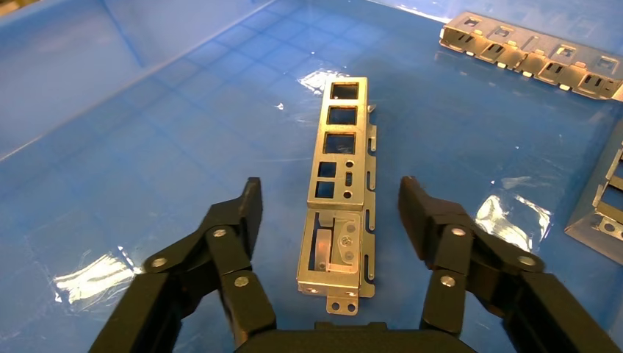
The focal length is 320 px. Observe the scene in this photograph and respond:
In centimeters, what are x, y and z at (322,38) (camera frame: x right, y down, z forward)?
(0.9, -11.6, 26.1)

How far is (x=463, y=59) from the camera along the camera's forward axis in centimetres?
23.5

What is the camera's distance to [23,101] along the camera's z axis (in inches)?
8.12

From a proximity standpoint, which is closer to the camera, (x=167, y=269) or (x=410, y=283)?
(x=167, y=269)

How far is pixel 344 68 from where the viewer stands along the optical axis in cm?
23.9

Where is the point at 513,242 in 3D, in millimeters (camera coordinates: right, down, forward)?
(99, 30, 156)

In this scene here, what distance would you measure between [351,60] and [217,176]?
0.134 metres

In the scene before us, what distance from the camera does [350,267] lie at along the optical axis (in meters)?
0.136

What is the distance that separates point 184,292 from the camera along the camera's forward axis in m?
0.105

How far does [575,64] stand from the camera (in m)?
0.208

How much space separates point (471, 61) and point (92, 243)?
10.75 inches

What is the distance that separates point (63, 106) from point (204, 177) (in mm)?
125

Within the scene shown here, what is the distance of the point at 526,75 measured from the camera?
0.719 ft

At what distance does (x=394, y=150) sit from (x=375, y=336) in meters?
0.139

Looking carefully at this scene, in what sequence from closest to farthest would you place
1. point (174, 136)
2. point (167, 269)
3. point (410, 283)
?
point (167, 269)
point (410, 283)
point (174, 136)

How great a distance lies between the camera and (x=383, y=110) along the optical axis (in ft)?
0.697

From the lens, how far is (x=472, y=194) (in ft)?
0.568

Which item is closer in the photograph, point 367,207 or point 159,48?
point 367,207

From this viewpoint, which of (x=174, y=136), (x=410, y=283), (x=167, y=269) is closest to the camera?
(x=167, y=269)

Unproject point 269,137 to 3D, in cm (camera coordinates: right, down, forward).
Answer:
(-2.7, -2.7, 20.6)

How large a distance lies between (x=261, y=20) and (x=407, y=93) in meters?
0.150

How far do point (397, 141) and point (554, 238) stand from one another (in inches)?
3.72

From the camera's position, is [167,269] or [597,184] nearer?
[167,269]
